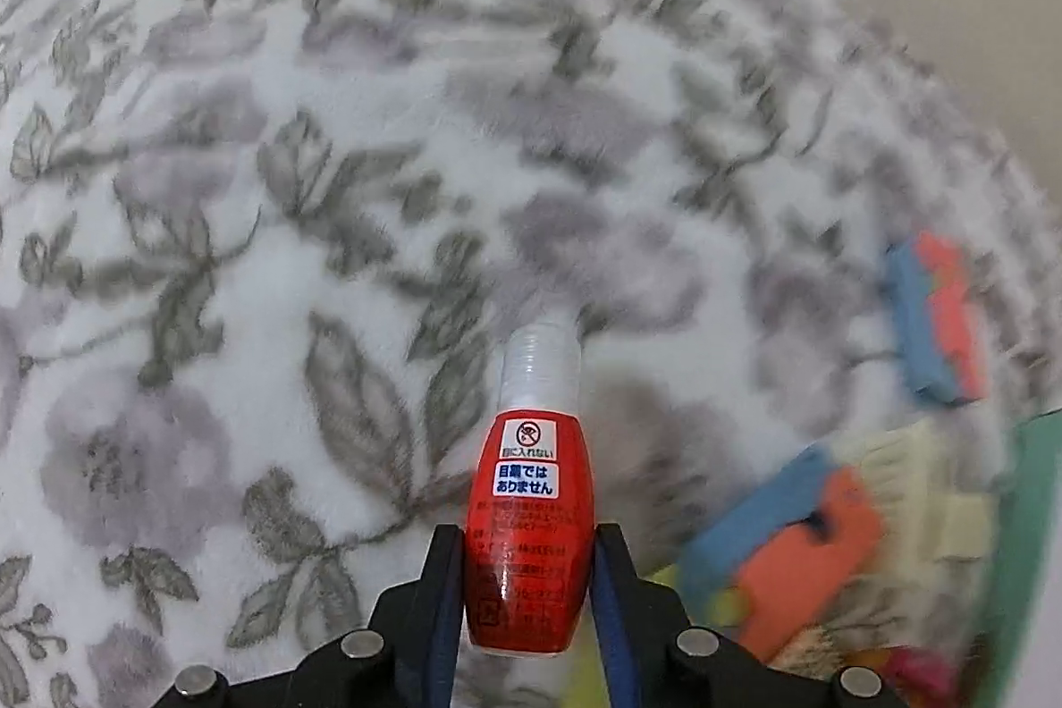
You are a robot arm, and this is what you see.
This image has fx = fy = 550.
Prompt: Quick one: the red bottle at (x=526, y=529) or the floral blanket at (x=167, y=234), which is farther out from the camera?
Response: The floral blanket.

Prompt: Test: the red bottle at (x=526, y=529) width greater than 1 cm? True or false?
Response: True.

